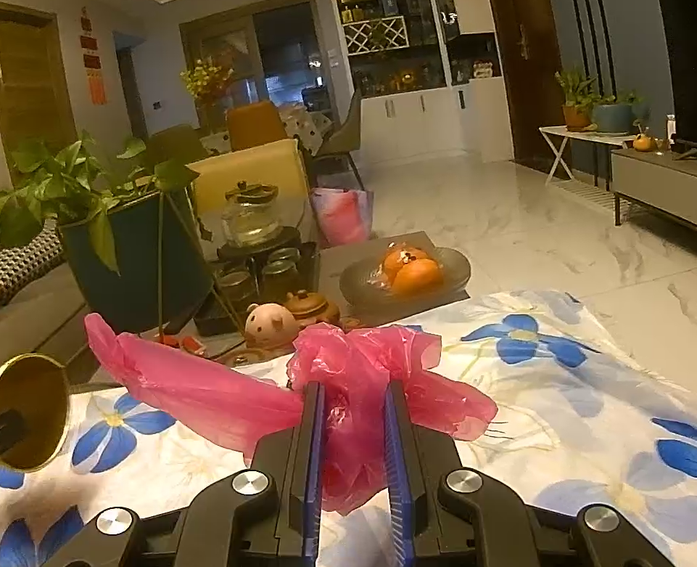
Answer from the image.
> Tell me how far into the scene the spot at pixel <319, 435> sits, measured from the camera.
9.3 centimetres.
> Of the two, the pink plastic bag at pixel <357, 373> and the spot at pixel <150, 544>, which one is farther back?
The pink plastic bag at pixel <357, 373>.
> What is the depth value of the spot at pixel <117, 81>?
361.7 centimetres.
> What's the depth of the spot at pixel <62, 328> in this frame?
111.9 centimetres.
